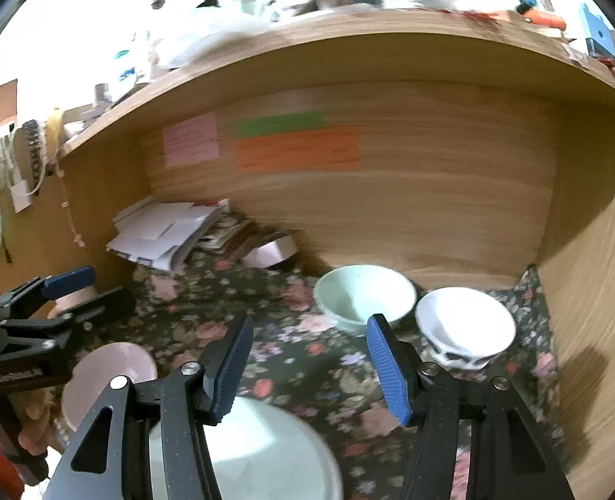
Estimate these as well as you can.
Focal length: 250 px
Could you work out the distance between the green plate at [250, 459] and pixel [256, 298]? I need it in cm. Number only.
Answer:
25
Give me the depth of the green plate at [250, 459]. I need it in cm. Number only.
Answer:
18
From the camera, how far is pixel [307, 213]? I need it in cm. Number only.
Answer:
42
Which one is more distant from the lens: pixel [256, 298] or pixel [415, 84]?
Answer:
pixel [256, 298]
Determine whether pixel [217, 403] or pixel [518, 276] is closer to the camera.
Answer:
pixel [217, 403]
